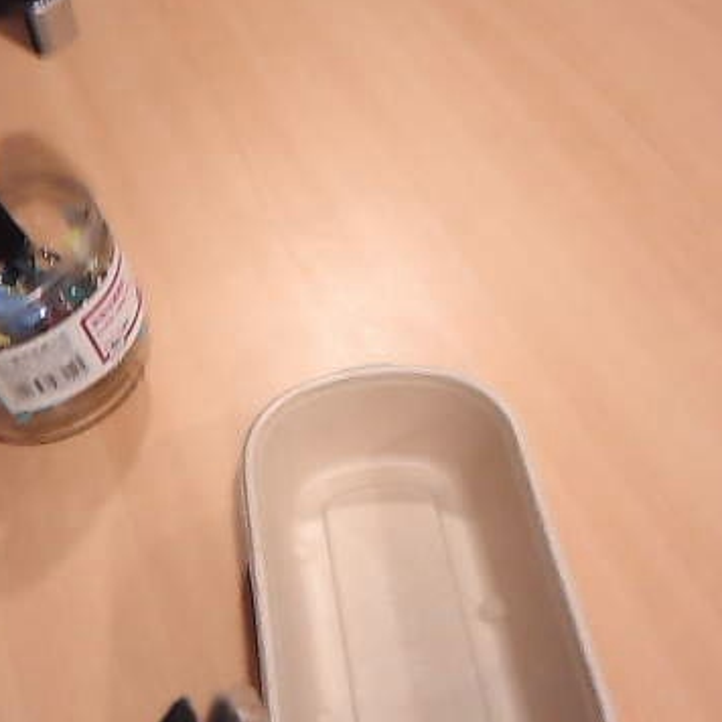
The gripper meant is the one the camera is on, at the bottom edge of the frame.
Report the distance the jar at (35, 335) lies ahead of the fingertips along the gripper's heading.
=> ~27 centimetres.
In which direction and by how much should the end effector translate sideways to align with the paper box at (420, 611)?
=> 6 centimetres right.
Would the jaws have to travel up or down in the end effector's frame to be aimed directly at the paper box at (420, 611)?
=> Down.
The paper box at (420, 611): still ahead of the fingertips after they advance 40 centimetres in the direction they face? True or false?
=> False.
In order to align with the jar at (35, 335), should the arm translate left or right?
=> Left.
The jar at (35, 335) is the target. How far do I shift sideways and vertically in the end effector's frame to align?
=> 10 centimetres left, then 11 centimetres down.
